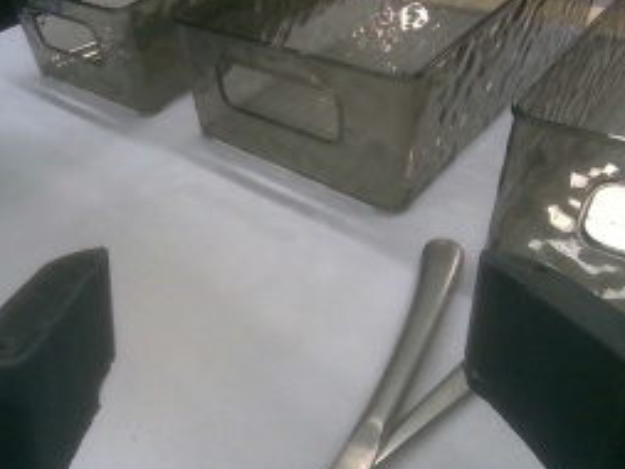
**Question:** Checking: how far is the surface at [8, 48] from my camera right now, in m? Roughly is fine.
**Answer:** It's roughly 0.48 m from the lens.

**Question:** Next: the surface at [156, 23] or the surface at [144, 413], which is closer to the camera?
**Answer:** The surface at [144, 413], by the look of it.

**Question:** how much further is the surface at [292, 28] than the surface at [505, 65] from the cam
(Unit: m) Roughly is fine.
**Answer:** Approximately 0.07 m.

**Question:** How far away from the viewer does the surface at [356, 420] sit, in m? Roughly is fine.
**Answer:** Close to 0.20 m.

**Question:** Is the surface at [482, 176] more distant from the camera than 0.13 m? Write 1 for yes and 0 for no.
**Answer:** 1

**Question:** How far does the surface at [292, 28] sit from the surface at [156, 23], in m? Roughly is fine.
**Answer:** Close to 0.10 m.

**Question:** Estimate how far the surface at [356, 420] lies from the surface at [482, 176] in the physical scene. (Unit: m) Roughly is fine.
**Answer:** 0.16 m or so.

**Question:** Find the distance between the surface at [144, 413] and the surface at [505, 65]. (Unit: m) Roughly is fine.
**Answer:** Looks like 0.26 m.

